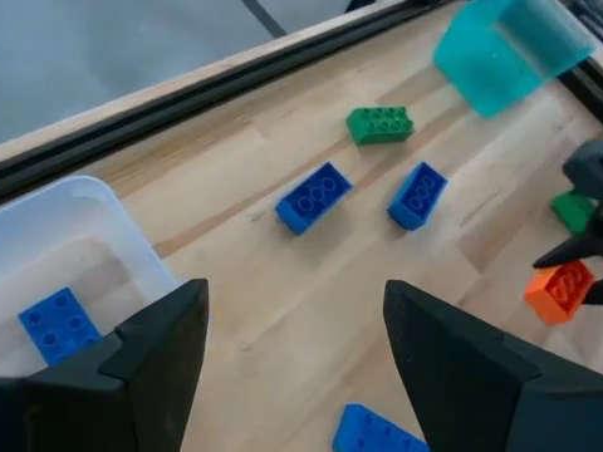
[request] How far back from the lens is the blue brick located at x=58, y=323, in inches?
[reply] 9.3 inches from the camera.
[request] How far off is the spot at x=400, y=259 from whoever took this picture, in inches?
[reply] Looks like 15.0 inches.
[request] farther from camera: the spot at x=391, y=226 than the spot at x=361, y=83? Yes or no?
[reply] no
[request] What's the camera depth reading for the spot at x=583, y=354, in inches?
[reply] Roughly 16.5 inches.
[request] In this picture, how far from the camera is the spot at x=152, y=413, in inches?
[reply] The camera is 2.5 inches from the spot at x=152, y=413.
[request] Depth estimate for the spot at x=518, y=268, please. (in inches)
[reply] Roughly 17.1 inches from the viewpoint.
